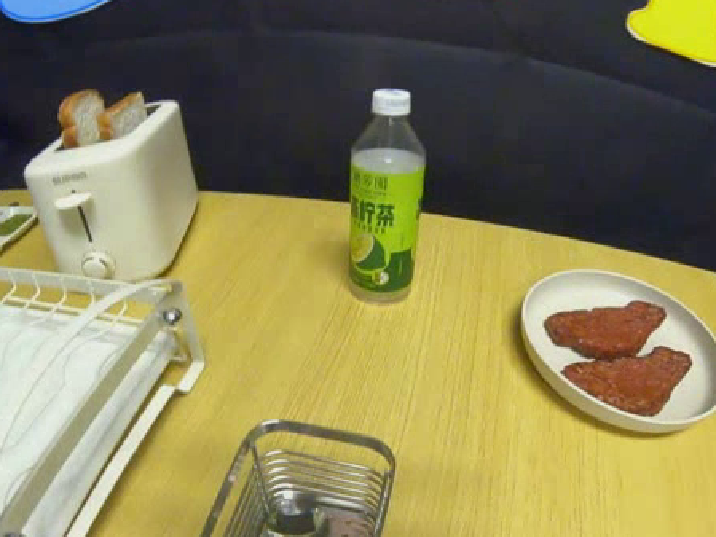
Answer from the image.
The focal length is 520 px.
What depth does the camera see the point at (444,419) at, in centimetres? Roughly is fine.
Roughly 35 cm from the viewpoint.
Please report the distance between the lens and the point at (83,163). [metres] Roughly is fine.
0.41 m from the camera.
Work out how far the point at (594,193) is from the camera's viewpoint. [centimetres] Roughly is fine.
It's roughly 65 cm from the lens.
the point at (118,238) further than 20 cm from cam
yes
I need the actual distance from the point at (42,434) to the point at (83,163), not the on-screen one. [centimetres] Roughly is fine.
Estimated: 26 cm.
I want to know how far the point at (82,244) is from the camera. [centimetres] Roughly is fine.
45 cm or so.
